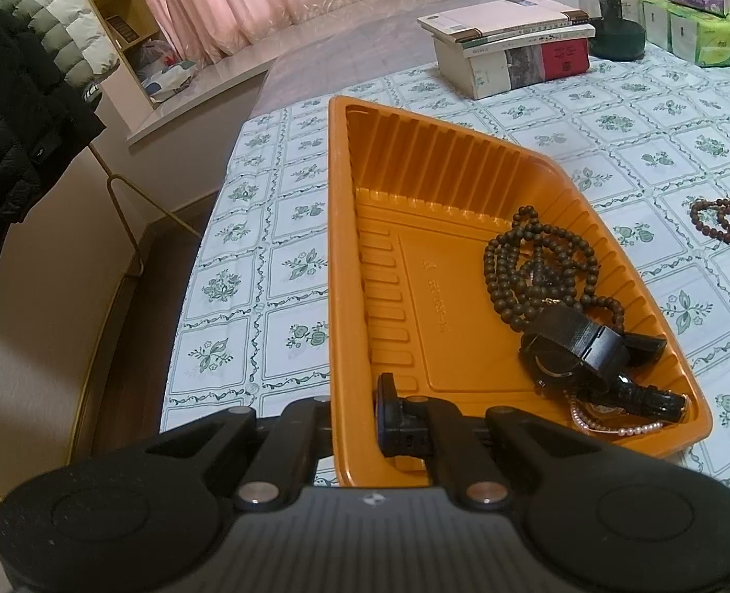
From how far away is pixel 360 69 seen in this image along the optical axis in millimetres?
721

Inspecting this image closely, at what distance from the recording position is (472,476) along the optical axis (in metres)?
0.065

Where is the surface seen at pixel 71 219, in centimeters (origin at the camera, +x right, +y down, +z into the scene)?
(-102.9, -26.1, 106.0)

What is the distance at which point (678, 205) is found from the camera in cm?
27.3

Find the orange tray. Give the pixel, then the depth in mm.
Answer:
(438,163), 291 mm

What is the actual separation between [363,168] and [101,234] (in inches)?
53.54

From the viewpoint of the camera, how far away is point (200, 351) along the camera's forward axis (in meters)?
0.345

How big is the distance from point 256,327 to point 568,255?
0.883ft

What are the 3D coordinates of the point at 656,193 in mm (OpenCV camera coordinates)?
(283, -99, 292)

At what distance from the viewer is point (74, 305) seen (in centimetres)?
104.0

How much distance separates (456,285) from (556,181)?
13.6 centimetres

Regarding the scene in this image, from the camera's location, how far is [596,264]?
23.2 cm

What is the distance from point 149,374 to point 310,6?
6.026 ft

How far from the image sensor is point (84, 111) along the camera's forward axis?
2.056ft

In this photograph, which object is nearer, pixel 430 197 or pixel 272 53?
pixel 430 197

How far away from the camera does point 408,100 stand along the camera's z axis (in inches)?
21.76

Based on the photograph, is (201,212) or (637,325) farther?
(201,212)

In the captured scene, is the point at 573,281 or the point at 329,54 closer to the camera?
the point at 573,281
